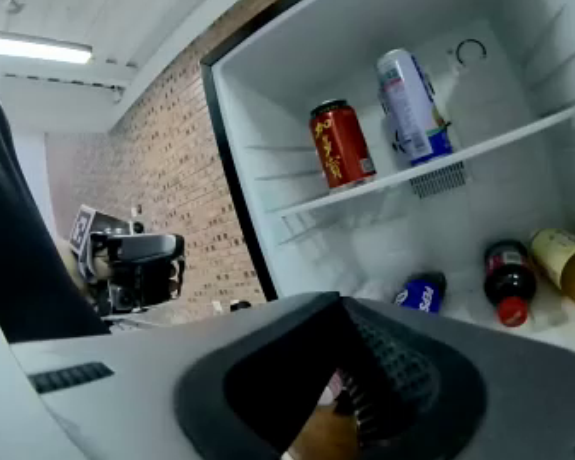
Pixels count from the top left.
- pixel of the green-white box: not in the image
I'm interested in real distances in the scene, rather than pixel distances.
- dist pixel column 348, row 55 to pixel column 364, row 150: 0.157 m
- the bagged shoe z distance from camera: not found
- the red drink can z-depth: 0.337 m
